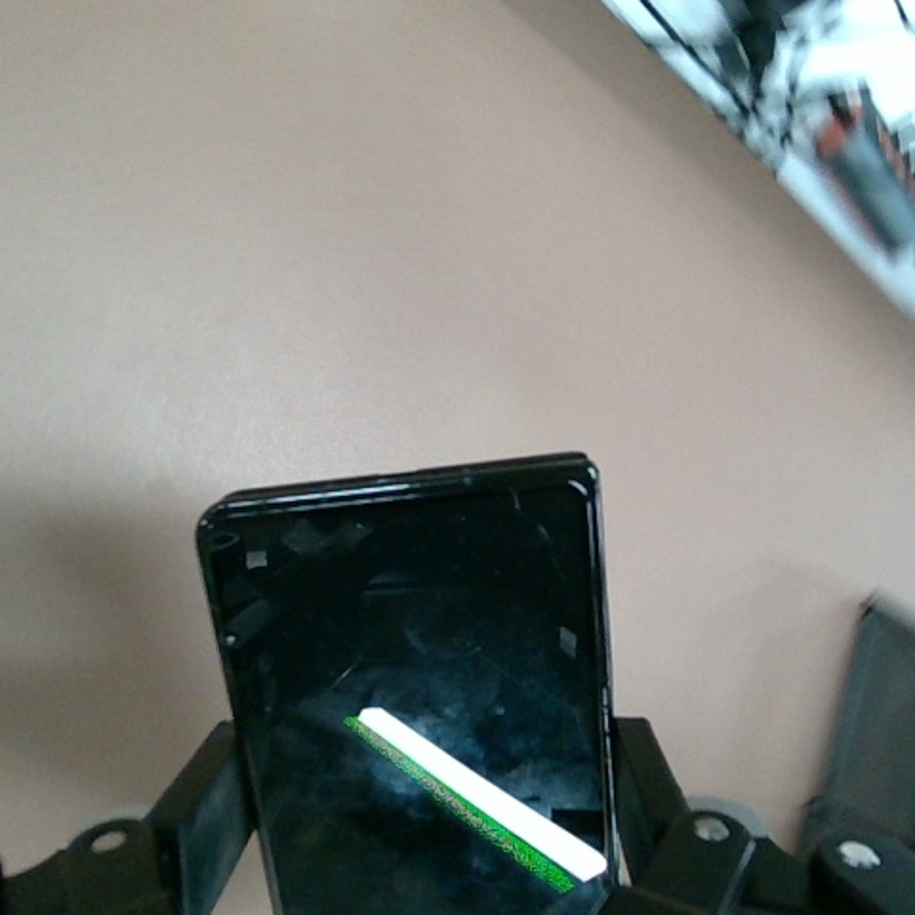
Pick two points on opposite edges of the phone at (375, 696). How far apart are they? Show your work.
Real span ≈ 7.0 cm
Edge pixels: (233, 707), (609, 680)
Span in pixels = sqrt((609 - 233)^2 + (707 - 680)^2) = 377 px
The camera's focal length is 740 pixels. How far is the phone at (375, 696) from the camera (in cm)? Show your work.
Distance = focal length * real span / span in pixels = 740 * 7.0 / 377 = 13.7 cm
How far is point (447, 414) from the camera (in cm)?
32.0
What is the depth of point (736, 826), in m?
0.109
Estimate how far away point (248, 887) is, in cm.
27.6
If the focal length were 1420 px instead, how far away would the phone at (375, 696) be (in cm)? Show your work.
Distance = focal length * real span / span in pixels = 1420 * 7.0 / 377 = 26.4 cm
